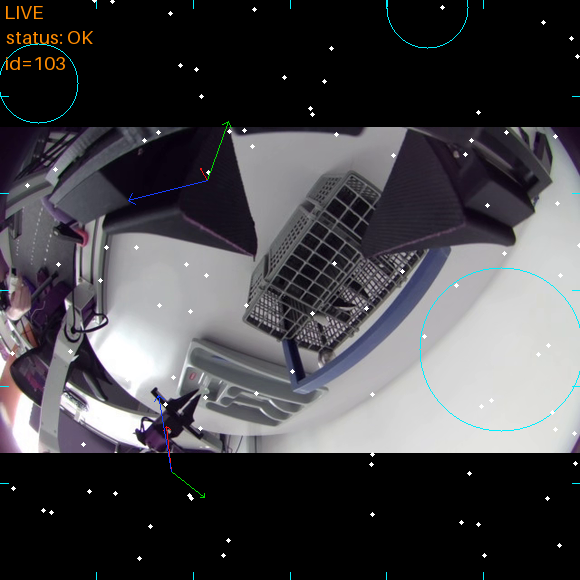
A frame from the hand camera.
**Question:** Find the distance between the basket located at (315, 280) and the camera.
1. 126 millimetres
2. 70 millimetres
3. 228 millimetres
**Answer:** 3

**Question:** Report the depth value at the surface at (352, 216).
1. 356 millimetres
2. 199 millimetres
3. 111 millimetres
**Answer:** 2

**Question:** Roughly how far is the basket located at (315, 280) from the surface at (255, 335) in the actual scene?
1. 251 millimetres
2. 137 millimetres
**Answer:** 1

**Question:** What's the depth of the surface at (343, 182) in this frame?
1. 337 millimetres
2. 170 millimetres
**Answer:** 2

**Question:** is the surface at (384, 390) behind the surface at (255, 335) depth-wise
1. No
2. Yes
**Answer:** 2

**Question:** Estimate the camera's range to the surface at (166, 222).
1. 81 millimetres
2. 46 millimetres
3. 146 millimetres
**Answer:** 2

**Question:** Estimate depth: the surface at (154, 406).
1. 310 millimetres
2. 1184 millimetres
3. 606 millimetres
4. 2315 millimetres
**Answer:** 3

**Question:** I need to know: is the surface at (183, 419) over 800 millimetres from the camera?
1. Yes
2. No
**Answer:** 2

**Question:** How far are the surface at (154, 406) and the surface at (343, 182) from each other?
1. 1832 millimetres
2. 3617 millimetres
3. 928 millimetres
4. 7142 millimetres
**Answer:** 3

